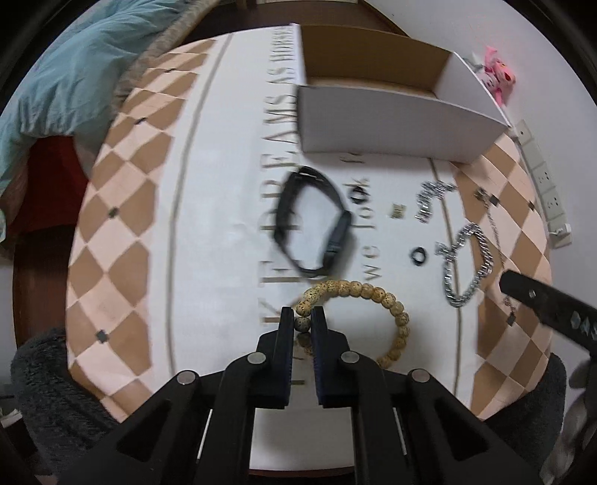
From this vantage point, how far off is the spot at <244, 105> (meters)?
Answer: about 0.191 m
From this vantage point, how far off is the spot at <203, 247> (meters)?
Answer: about 0.160 m
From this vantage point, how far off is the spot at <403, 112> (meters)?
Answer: about 0.122 m
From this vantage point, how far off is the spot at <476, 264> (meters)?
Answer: about 0.156 m
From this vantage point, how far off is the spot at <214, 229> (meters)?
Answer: about 0.163 m
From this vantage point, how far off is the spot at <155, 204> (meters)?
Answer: about 0.169 m
